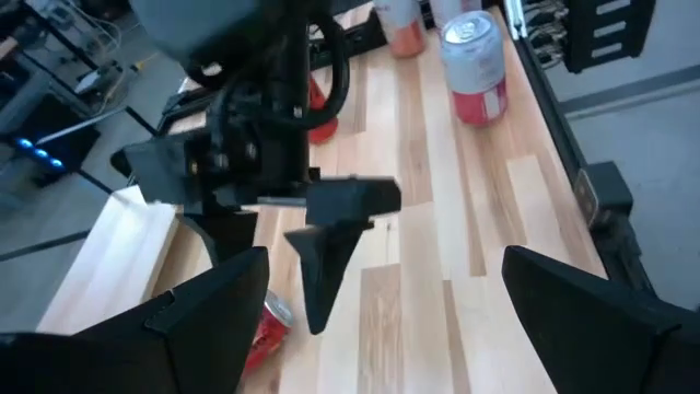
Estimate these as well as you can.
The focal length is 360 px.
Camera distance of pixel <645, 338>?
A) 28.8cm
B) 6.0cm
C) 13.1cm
B)

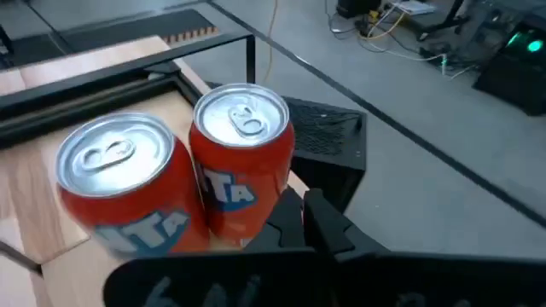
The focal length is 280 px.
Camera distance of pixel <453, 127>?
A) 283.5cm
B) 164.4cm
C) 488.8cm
B)

